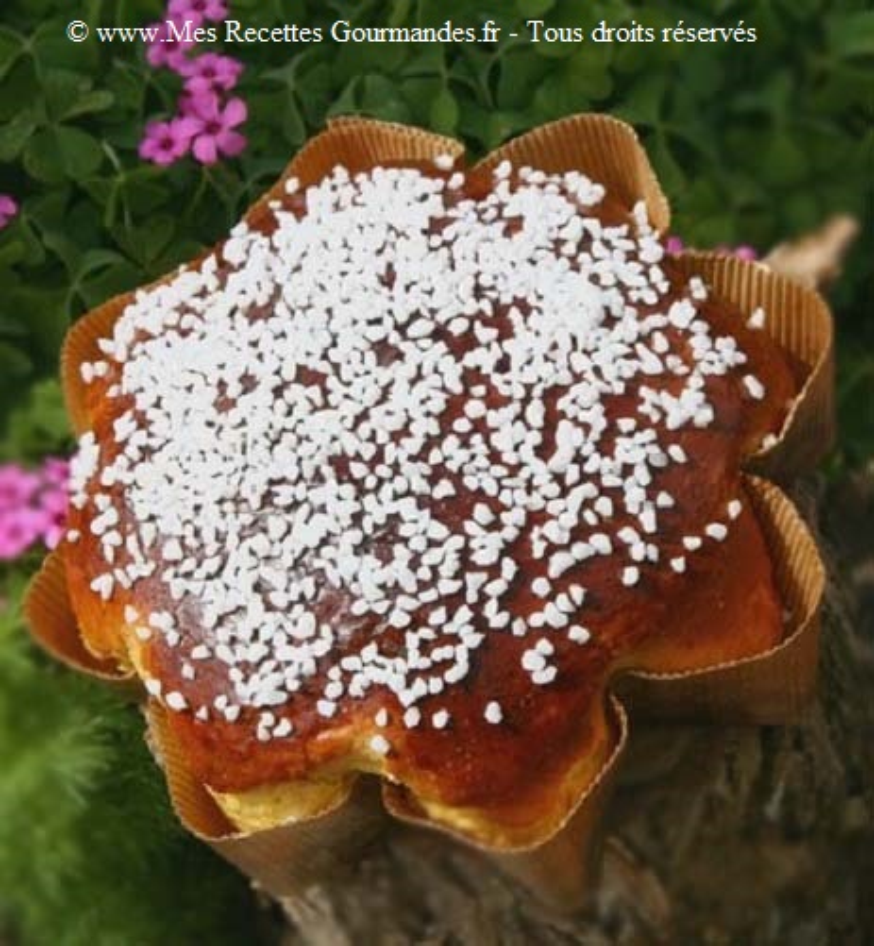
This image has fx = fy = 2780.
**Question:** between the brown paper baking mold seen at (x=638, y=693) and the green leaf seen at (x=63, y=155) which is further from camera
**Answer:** The green leaf.

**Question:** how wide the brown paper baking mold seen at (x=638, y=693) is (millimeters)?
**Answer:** 198 mm.

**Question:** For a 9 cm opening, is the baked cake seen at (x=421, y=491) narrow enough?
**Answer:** No.

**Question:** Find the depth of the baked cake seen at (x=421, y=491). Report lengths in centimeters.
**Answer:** 68.0 cm.

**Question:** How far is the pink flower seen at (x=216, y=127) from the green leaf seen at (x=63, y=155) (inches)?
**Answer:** 2.0 in.

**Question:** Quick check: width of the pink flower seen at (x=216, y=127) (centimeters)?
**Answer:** 2.0 cm.

